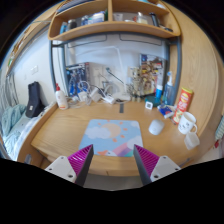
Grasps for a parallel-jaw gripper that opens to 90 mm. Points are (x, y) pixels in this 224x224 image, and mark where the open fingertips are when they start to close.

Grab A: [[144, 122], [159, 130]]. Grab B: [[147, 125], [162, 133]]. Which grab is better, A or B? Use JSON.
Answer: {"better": "B", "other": "finger_hits_object"}

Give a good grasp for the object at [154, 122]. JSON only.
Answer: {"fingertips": [[149, 123], [163, 131]]}

